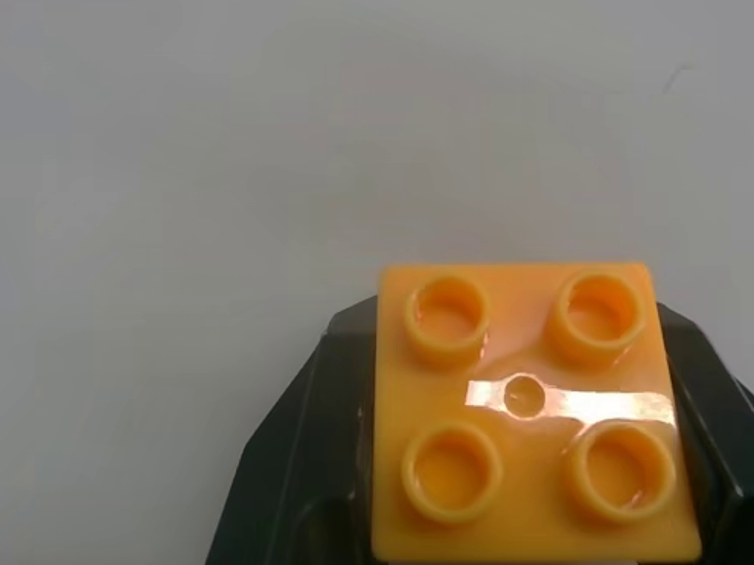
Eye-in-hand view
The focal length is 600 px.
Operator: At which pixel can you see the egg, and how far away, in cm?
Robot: The camera can't see the egg from here.
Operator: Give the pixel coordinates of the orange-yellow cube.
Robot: [532, 410]
